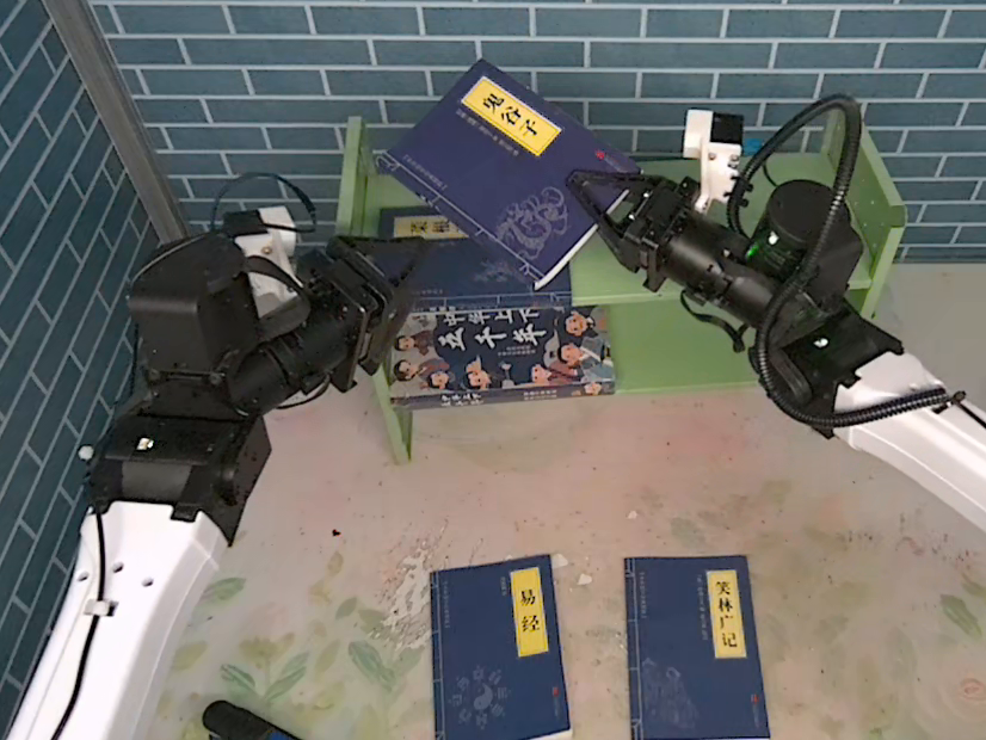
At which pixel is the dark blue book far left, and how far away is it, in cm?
(454, 591), 92.8 cm
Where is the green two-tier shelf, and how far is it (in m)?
(400, 431), 0.979 m
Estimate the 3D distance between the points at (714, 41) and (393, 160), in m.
0.462
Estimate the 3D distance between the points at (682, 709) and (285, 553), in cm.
45.5
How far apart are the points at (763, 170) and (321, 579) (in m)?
0.624
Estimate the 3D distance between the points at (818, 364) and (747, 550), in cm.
41.5
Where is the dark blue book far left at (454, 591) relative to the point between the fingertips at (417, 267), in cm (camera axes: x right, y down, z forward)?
-0.3, 32.2, 22.8
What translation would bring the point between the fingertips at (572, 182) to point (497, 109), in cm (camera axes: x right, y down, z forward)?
-6.5, -6.9, 3.7
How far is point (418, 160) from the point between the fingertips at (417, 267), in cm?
10.4
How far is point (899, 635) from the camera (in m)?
0.902
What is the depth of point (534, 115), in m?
0.741
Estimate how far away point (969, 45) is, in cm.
102.8
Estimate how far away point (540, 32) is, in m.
1.016
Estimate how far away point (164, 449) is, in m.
0.501
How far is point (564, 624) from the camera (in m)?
0.903
